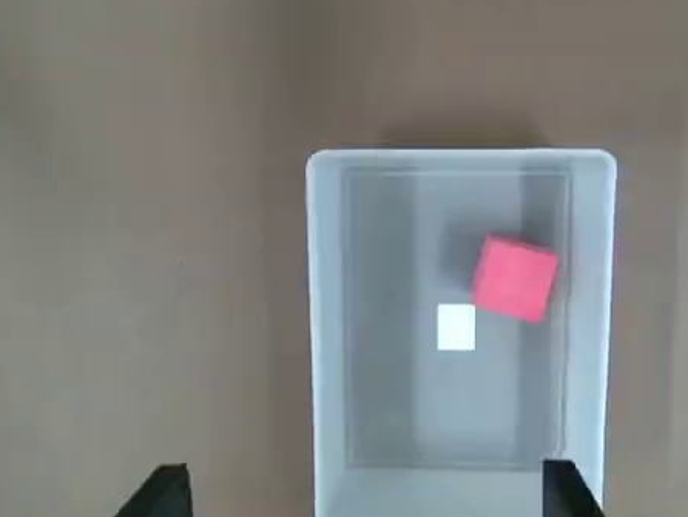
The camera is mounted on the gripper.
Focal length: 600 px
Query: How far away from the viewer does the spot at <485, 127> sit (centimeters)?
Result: 54.1
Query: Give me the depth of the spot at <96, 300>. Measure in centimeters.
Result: 62.6
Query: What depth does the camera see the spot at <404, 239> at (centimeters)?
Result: 56.9
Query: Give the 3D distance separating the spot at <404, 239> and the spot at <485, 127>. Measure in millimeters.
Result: 129
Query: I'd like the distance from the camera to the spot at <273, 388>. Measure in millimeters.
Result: 607
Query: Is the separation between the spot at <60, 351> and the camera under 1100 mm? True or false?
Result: True
